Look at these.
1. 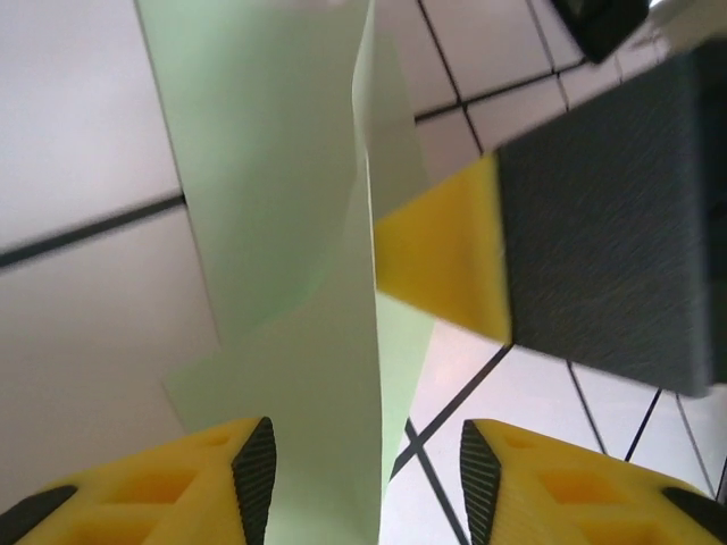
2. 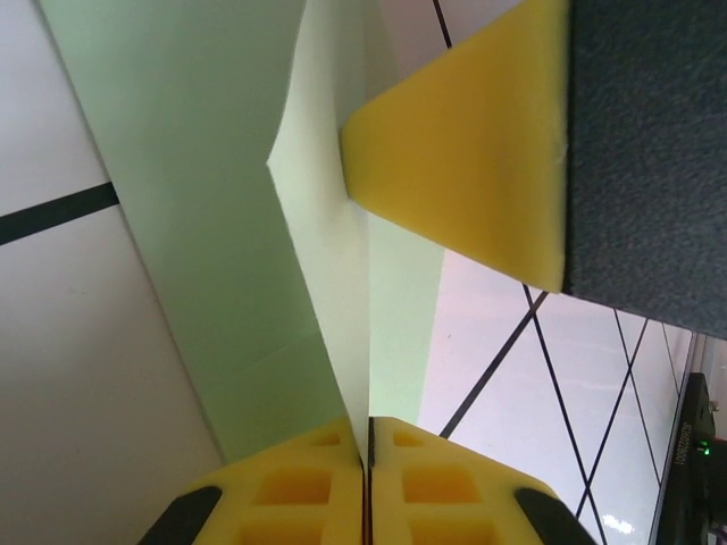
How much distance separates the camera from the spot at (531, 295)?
0.193 m
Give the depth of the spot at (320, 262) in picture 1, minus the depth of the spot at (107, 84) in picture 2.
0.058 m
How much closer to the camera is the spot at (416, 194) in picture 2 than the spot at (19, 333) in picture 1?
0.023 m
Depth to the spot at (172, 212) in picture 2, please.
0.087 m
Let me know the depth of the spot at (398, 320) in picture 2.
0.131 m
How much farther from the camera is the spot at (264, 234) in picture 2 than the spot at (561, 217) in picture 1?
0.026 m
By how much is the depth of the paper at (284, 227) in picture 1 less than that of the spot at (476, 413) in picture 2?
0.023 m
